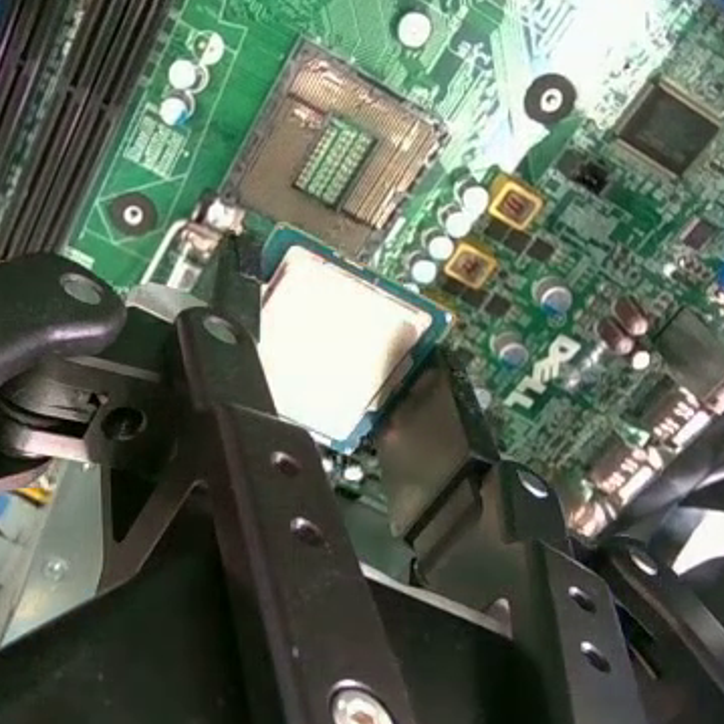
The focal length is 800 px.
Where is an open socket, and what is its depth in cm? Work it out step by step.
Pixel: (333, 148)
Edge pixels: (262, 116), (403, 199)
Apparent span = sqrt((403 - 262)^2 + (199 - 116)^2) = 164 px
True span ≈ 4.0 cm
Distance from the camera = focal length * true span / apparent span = 800 * 4.0 / 164 = 19.5 cm
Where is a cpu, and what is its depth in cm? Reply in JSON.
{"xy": [339, 335], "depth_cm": 14.9}
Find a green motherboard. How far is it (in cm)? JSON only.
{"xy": [597, 29], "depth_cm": 18.0}
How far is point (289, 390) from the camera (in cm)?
15.4
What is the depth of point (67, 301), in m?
0.102
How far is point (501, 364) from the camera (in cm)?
22.7
